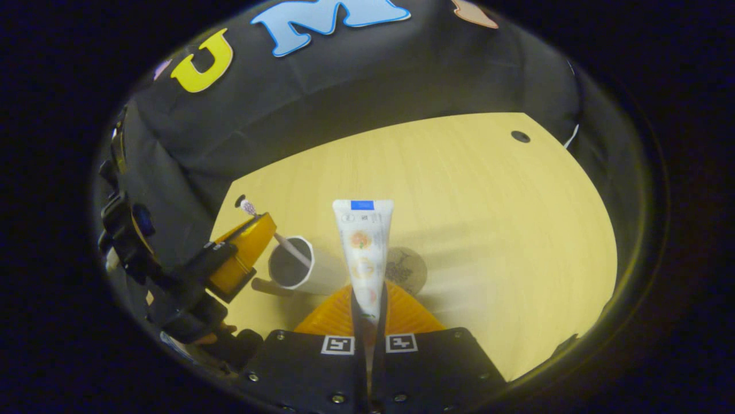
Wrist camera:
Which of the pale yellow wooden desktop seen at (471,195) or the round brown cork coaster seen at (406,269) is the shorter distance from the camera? The round brown cork coaster.
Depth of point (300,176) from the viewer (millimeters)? ~498 millimeters.
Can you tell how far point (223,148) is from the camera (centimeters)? ~53.0 centimeters.
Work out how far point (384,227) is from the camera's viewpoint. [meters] ~0.115 meters.
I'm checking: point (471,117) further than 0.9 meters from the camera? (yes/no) No.
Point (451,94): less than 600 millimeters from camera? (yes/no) Yes.
